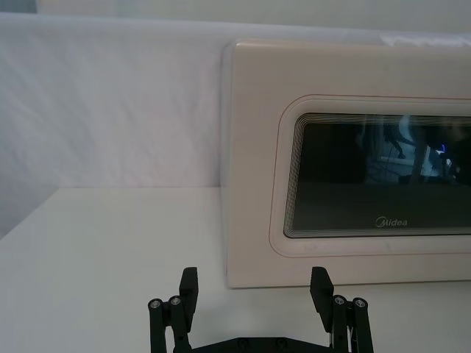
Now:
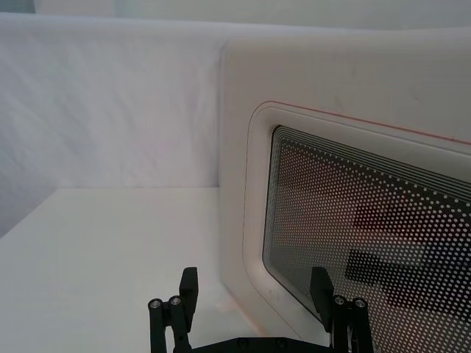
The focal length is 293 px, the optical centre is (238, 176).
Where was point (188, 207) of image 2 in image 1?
[188, 206]
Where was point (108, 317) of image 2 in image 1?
[109, 317]
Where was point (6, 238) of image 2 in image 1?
[6, 238]
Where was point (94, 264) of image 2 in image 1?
[95, 264]
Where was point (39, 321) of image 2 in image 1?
[40, 320]
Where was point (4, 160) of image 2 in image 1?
[3, 160]
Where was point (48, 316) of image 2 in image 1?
[49, 316]
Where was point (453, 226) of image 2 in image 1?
moved
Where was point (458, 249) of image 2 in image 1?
moved
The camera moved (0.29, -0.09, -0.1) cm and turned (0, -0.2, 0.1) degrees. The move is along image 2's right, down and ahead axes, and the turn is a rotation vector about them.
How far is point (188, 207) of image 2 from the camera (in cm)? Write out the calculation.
Same point in image 1: (188, 206)
Lens distortion: small
Without the rotation = (188, 206) rotated by (0, 0.2, -0.1) degrees = (189, 206)
Parallax in x = 189 − 188 = 1 px, too small to triangulate
Depth by eye ≈ 49.4 cm
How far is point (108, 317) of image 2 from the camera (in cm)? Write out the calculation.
Same point in image 1: (109, 317)
Lens distortion: small
Without the rotation = (109, 317) rotated by (0, 0.2, -0.1) degrees = (110, 317)
Parallax in x = 110 − 108 = 2 px, too small to triangulate
Depth by eye ≈ 27.8 cm
